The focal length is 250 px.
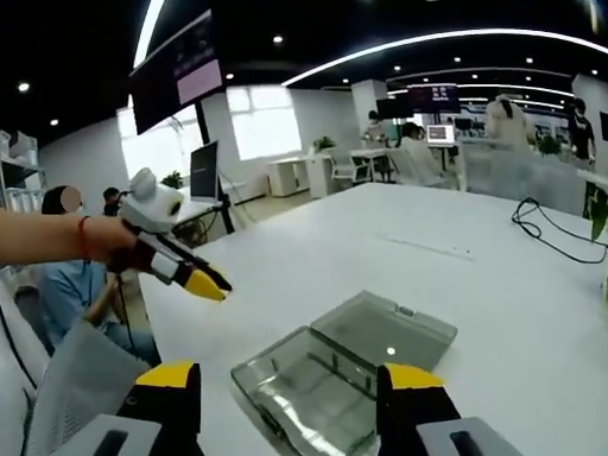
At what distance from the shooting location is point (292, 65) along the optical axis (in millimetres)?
4600

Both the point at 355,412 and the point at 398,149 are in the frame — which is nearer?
the point at 355,412

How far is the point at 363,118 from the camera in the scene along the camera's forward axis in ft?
18.101

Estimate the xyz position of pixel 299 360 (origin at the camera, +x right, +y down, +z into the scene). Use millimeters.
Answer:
(-4, 172, 295)

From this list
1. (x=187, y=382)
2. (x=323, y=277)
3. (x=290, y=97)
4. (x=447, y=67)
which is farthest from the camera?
(x=290, y=97)

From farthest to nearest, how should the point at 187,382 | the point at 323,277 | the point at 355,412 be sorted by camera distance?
1. the point at 323,277
2. the point at 355,412
3. the point at 187,382

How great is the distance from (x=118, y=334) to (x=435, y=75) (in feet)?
21.470

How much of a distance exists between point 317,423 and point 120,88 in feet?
17.198

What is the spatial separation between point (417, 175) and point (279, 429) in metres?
2.149

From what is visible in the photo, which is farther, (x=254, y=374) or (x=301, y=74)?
(x=301, y=74)

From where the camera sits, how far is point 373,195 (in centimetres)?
106.6

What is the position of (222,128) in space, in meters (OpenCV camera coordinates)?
(-1.656, -2.110, 4.779)

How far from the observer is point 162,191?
0.927ft

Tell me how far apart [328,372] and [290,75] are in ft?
19.942

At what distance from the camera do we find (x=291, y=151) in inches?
224.39

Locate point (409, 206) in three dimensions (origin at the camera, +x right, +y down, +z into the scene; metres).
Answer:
(0.381, -0.086, 0.857)

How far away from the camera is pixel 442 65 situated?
3931 mm

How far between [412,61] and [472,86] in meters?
1.692

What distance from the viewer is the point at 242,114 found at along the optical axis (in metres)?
4.960

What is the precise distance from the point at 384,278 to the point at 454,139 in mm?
2620

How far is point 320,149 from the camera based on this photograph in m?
4.399

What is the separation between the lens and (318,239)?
2.267ft

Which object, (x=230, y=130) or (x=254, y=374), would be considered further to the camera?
(x=230, y=130)
